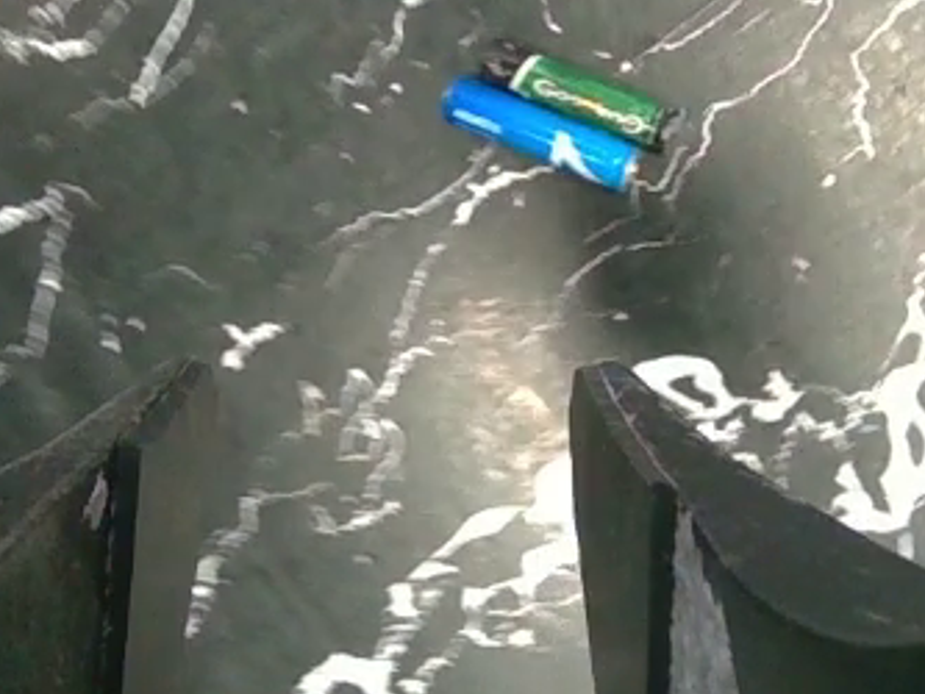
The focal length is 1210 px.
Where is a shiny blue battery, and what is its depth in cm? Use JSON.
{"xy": [484, 106], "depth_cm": 25.4}
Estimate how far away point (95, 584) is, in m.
0.097
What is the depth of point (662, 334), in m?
0.256
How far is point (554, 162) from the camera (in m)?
0.259
